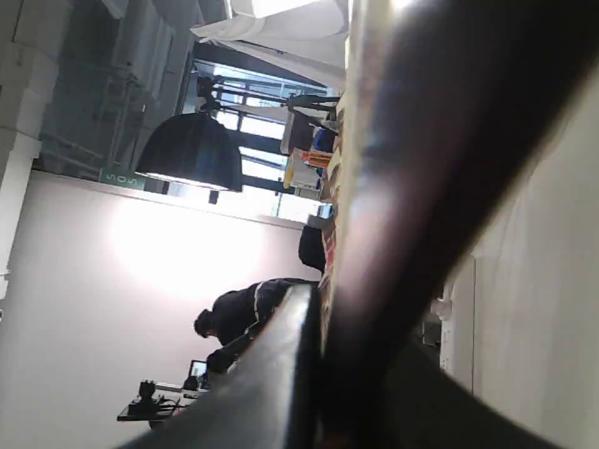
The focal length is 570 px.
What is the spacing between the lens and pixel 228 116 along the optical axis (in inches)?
175.41

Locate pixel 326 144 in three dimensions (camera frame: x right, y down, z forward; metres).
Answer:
(0.161, -0.489, 3.425)

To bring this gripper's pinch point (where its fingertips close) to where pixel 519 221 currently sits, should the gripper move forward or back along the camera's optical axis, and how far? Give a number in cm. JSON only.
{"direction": "forward", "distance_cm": 64.4}

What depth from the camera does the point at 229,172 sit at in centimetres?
397.6

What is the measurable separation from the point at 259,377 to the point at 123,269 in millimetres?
4432

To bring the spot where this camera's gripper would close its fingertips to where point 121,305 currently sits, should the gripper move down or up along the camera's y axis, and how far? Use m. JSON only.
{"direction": "down", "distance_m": 0.561}

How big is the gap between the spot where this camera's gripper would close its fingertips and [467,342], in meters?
0.78

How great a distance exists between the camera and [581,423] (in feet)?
1.80

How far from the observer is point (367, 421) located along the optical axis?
2.79 inches

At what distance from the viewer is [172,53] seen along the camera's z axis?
6018 mm

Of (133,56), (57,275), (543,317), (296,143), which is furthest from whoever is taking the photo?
(133,56)

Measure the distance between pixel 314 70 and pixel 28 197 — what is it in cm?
264.1

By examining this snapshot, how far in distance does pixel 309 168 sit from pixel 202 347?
161.5cm

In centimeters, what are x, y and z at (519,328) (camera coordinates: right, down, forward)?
(27.7, 13.1, 70.8)

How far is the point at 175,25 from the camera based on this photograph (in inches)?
237.61

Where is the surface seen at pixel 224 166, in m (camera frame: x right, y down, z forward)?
(-0.519, -0.405, 3.950)

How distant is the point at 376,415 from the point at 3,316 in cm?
481.6

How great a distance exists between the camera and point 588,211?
59.9 cm

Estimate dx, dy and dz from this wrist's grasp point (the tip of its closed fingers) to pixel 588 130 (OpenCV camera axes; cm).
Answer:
(32.2, -13.0, 50.6)

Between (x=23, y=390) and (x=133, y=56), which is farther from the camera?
(x=133, y=56)

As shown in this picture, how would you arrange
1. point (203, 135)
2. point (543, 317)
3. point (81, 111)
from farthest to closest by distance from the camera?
point (81, 111) > point (203, 135) > point (543, 317)

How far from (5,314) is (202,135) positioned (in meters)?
1.97

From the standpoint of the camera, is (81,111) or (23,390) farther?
(81,111)

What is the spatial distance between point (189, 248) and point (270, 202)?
71.5 centimetres

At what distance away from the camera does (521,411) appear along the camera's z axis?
668mm

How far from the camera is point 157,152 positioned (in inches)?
154.14
